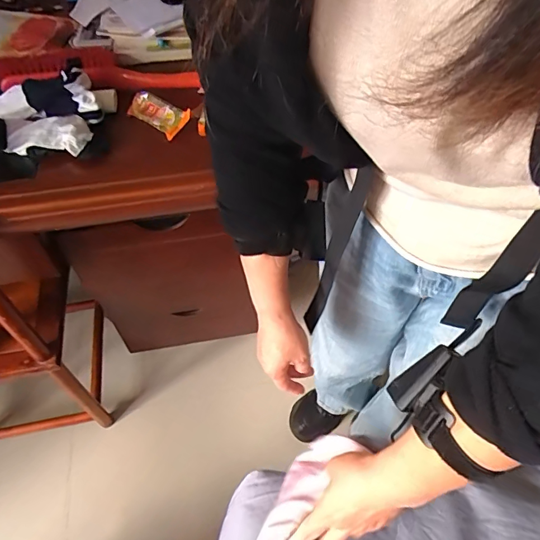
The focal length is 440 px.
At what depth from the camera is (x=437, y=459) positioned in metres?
0.34

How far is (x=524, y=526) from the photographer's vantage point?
0.52 m

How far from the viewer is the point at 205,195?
637mm

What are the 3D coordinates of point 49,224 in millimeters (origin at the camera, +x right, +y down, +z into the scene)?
(-310, -64, 616)

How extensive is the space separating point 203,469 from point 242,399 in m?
0.23

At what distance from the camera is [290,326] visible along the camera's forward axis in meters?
0.53

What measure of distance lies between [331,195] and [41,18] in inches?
32.23

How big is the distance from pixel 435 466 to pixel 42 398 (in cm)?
124.8

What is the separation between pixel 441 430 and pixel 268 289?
230 mm

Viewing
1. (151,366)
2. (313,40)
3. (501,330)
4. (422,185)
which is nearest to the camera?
(313,40)

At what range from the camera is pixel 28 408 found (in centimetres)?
125.9

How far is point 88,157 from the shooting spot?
655mm

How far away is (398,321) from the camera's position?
0.62m

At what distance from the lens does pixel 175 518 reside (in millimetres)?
1176

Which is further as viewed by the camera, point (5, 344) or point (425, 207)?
point (5, 344)

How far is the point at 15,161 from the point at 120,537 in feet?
3.05

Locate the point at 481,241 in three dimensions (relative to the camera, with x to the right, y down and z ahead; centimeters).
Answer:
(18.6, -2.5, 38.6)

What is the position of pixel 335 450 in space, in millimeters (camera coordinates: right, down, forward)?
(82, 225, 546)

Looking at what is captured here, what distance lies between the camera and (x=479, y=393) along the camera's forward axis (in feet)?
1.02

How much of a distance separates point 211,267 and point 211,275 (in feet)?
0.09

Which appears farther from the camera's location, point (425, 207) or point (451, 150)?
point (425, 207)

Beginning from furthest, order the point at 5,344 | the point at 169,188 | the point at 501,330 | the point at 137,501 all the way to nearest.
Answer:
1. the point at 137,501
2. the point at 5,344
3. the point at 169,188
4. the point at 501,330

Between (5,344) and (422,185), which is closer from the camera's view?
(422,185)
